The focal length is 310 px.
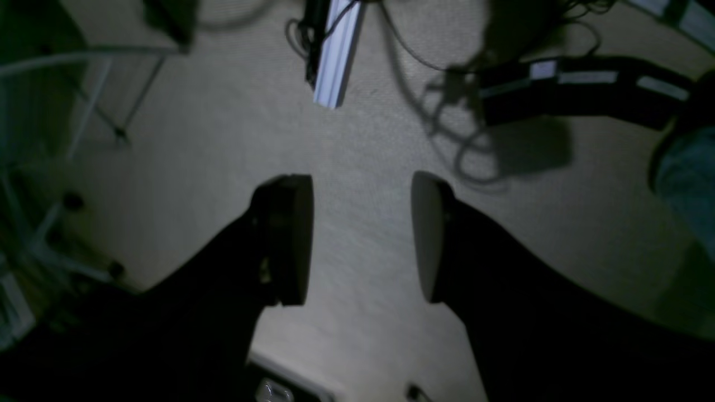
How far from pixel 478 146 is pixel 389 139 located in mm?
77

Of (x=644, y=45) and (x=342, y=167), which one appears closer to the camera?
(x=644, y=45)

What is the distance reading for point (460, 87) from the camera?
0.788ft

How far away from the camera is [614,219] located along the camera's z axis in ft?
0.84

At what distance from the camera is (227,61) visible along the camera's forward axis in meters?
0.28

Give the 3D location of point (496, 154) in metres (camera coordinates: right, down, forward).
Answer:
(0.117, -0.040, 0.258)

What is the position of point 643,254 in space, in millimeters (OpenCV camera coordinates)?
(247, 46, 262)

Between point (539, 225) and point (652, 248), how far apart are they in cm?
9.0

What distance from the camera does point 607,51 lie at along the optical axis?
202 millimetres

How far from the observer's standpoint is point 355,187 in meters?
0.31

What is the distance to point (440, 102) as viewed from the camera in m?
0.25

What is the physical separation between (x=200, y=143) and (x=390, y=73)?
0.726 feet

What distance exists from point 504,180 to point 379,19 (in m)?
0.17

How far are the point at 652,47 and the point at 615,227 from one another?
0.14 metres

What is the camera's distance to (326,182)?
317 mm

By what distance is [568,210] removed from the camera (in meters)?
0.26

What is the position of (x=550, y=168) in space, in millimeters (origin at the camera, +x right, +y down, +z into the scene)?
(158, -27, 251)

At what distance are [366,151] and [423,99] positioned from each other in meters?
0.07

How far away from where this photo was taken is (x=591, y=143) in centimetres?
23.3
